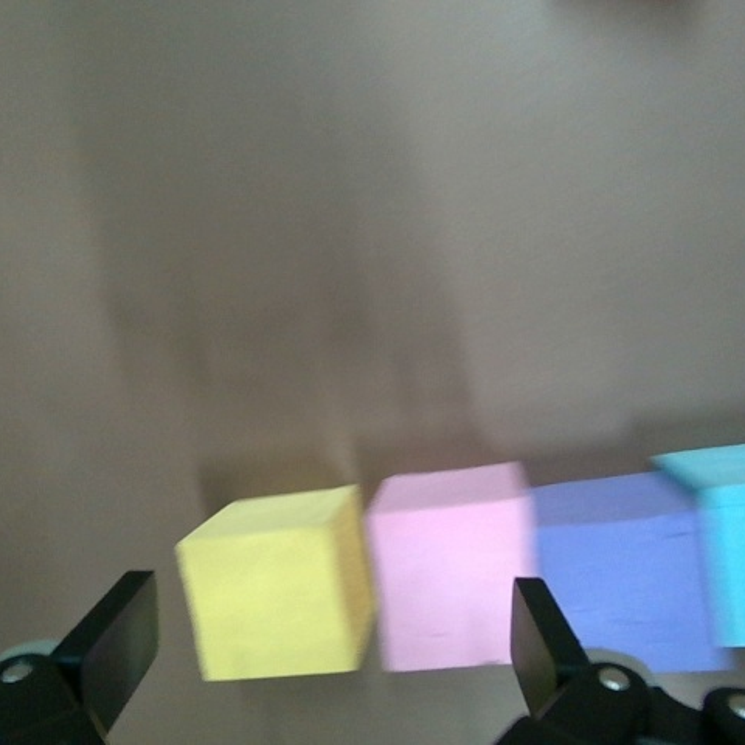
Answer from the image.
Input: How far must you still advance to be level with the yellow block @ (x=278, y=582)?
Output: 6.0 centimeters ahead.
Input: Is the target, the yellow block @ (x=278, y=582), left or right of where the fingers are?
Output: The yellow block @ (x=278, y=582)? left.
